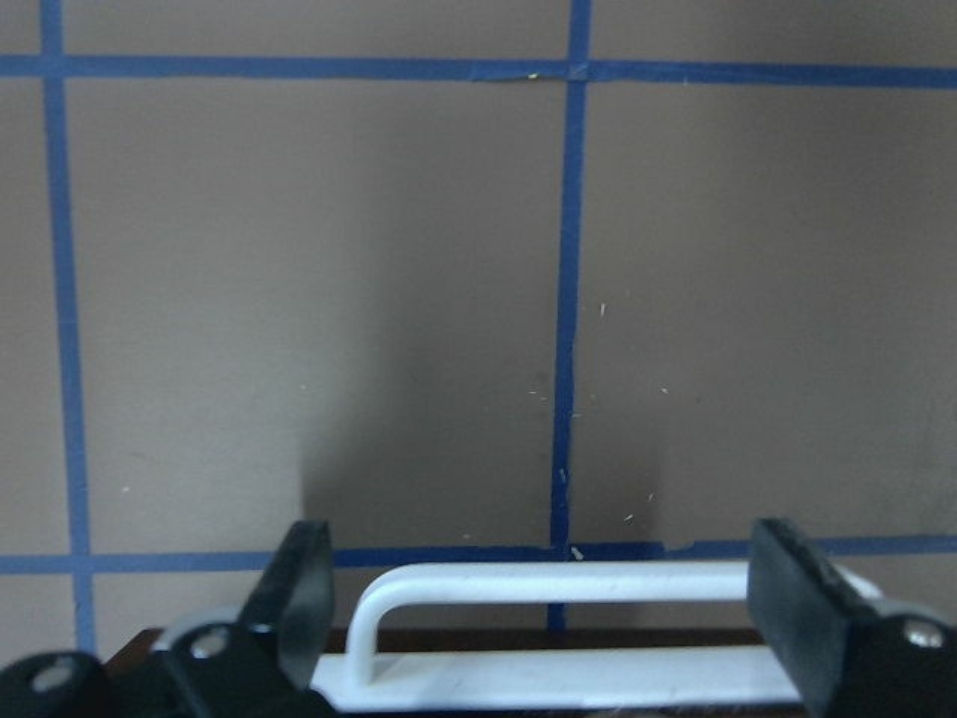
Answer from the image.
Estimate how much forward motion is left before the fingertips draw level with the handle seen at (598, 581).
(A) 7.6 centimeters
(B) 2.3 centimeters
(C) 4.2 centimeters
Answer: (C) 4.2 centimeters
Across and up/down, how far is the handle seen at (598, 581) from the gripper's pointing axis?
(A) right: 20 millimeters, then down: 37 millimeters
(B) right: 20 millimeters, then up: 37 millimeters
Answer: (A) right: 20 millimeters, then down: 37 millimeters
